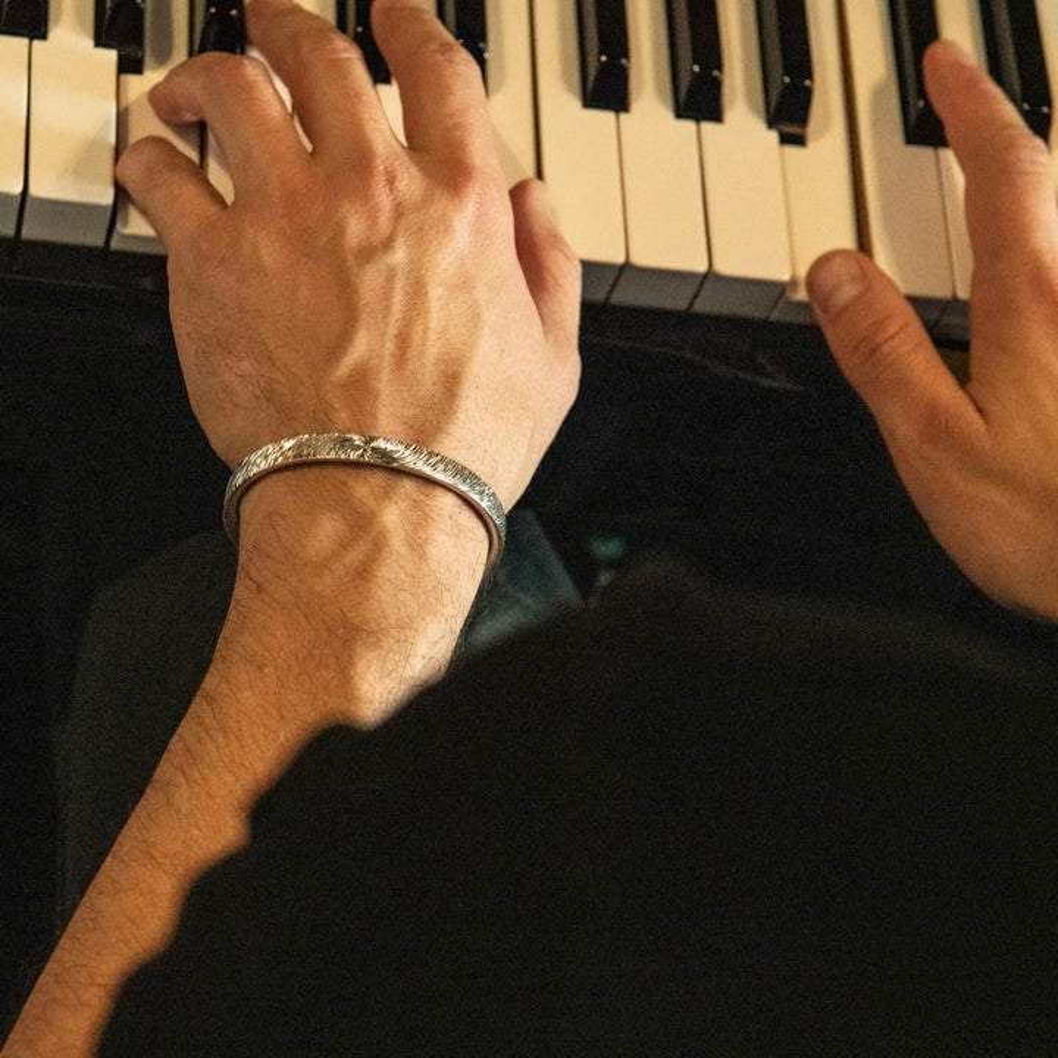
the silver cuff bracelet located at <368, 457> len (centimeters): 6.3
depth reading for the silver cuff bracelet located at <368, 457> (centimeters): 51.6
